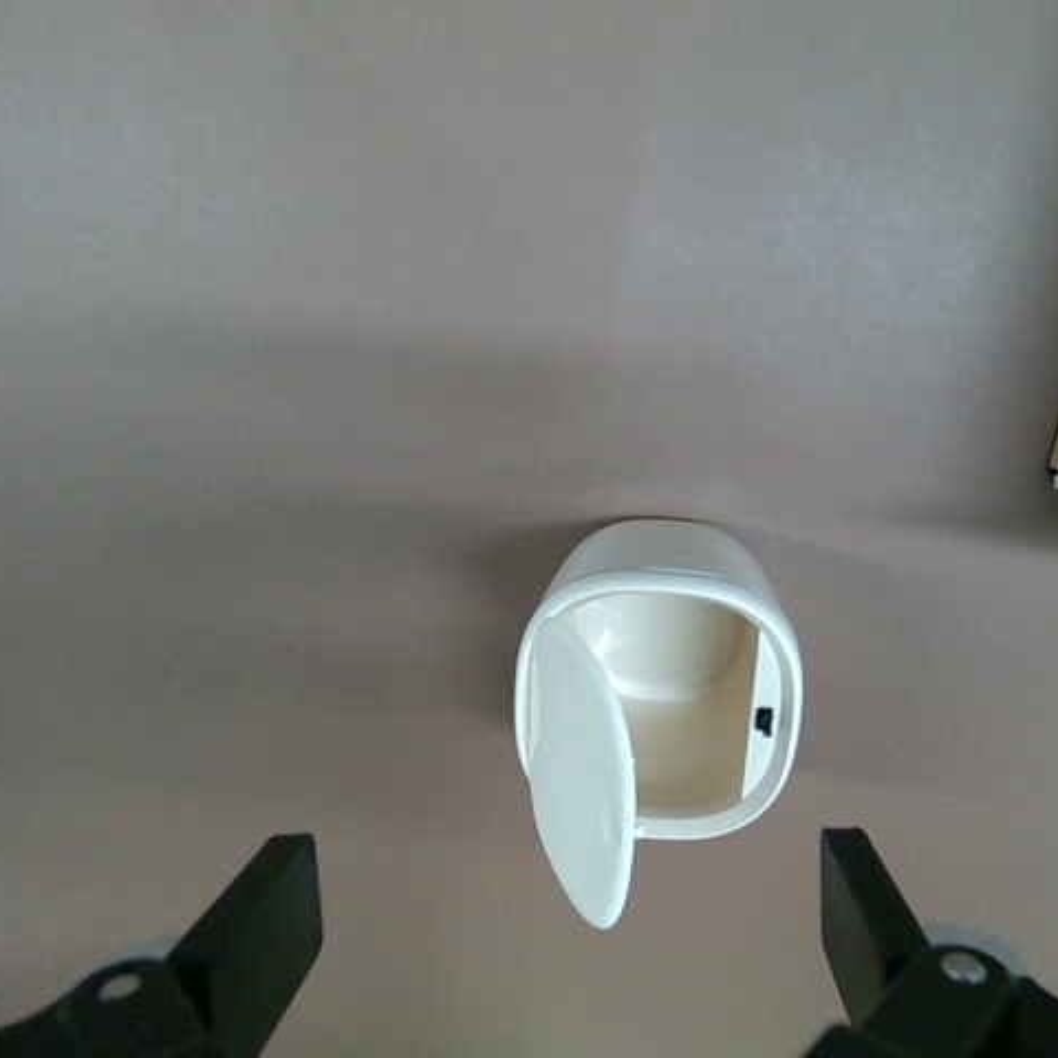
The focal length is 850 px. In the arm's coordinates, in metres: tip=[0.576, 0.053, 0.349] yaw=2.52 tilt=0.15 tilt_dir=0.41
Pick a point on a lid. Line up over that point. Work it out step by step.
Lid: at (580, 761)
Going straight down, the gripper lands at: (665, 465)
Error right in the picture ≈ -0.028 m
Error up in the picture ≈ -0.094 m
Picture right, in the arm's axes = (cos(yaw), sin(yaw)) = (cos(2.52), sin(2.52)) = (-0.813, 0.582)
Picture up, in the arm's axes = (-sin(yaw), cos(yaw)) = (-0.582, -0.813)
Move = error right * picture right + error up * picture up = -0.028 * (-0.813, 0.582) + (-0.094) * (-0.582, -0.813) = (0.077, 0.060) m
Target = tip + move = (0.576, 0.053) + (0.077, 0.060) = (0.653, 0.113) m
Distance to move = sqrt(0.077^2 + 0.060^2) = 0.098 m
Already lined up (within 0.02 m)? 0.098 >= 0.02, so no
